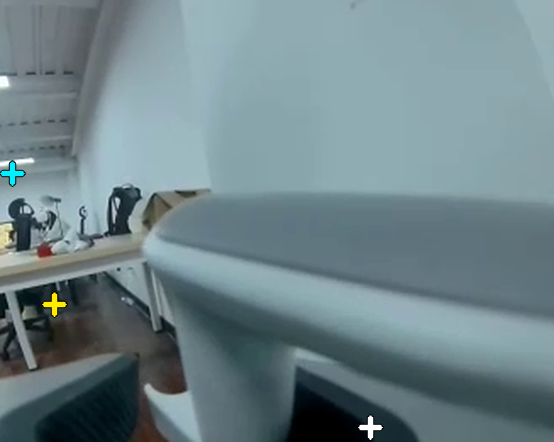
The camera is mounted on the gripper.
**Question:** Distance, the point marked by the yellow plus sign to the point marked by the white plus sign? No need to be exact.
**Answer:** 321 cm

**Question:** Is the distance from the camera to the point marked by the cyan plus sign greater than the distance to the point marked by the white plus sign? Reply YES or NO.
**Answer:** YES

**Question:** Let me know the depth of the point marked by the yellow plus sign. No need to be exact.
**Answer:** 200 cm

